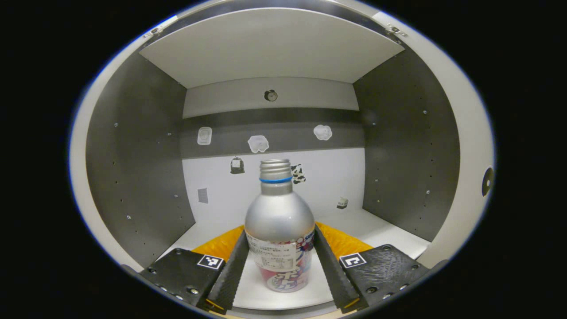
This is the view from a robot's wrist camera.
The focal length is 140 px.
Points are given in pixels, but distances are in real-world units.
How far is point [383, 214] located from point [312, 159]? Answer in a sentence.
A straight line from point [383, 214] to point [312, 159] would be 23.8 cm long.
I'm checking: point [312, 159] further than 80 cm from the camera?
No
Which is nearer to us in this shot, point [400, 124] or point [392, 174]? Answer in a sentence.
Comparing point [400, 124] with point [392, 174], the nearer to the camera is point [400, 124].
